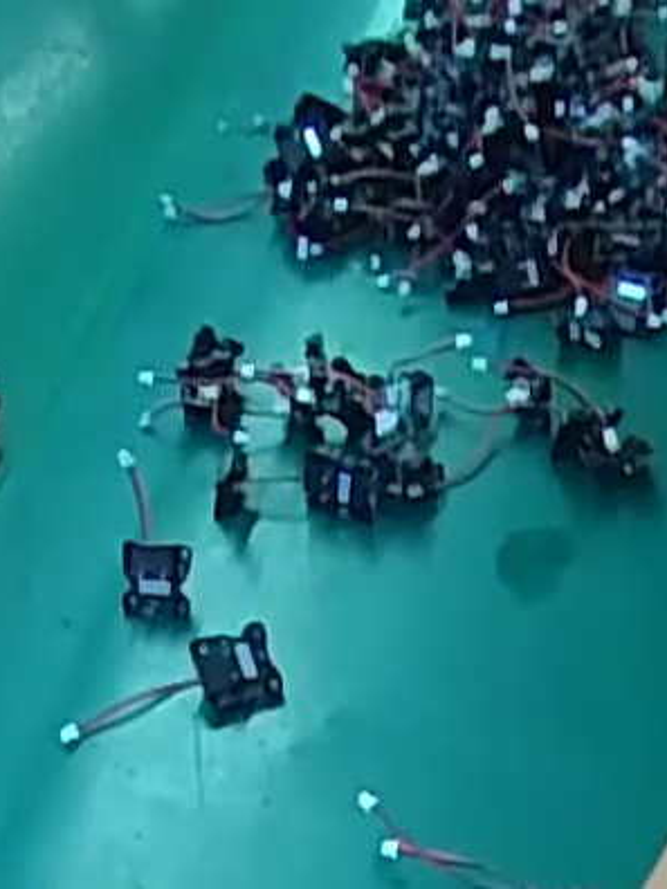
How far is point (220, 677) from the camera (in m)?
0.430
